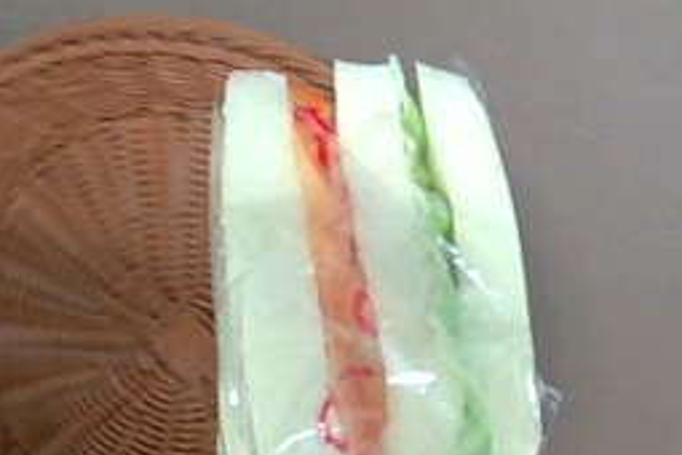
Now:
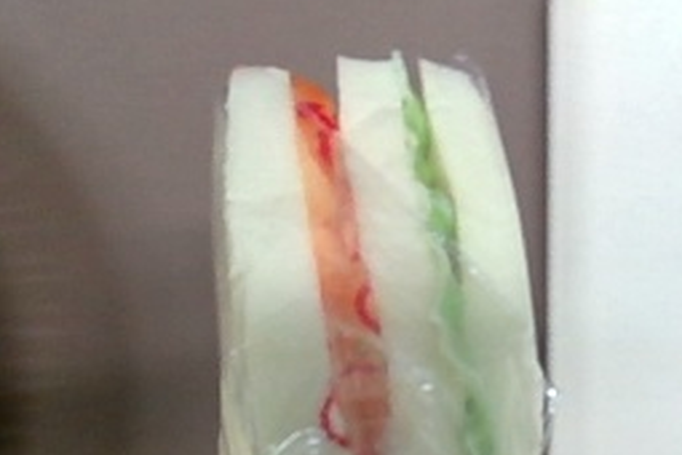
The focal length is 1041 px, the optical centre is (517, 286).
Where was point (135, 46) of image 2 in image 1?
[632, 223]
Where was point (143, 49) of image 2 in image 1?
[637, 226]
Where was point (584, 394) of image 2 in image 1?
out of view
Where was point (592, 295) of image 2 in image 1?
out of view
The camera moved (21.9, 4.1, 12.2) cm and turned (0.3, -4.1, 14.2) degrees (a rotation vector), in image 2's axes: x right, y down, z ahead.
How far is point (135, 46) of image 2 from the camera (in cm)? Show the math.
In image 1: (632, 223)
Lens distortion: small
Without the rotation = (632, 223) rotated by (-0.3, 4.1, -14.2) degrees = (689, 192)
Parallax in x = 689 − 135 = 554 px
Pixels from centre = 689 − 517 = 172 px
Depth = (focal length × move right − pixels from centre × move ahead) / parallax = (1041 × 21.9 − 172 × 12.2) / 554 = (22797.9 − 2098.4) / 554 = 20699.5 / 554 = 37.4 cm
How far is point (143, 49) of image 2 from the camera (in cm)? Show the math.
In image 1: (637, 226)
Lens distortion: small
Without the rotation = (637, 226) rotated by (-0.3, 4.1, -14.2) degrees = (694, 194)
Parallax in x = 694 − 143 = 551 px
Pixels from centre = 694 − 517 = 177 px
Depth = (focal length × move right − pixels from centre × move ahead) / parallax = (1041 × 21.9 − 177 × 12.2) / 551 = (22797.9 − 2159.4) / 551 = 20638.5 / 551 = 37.5 cm
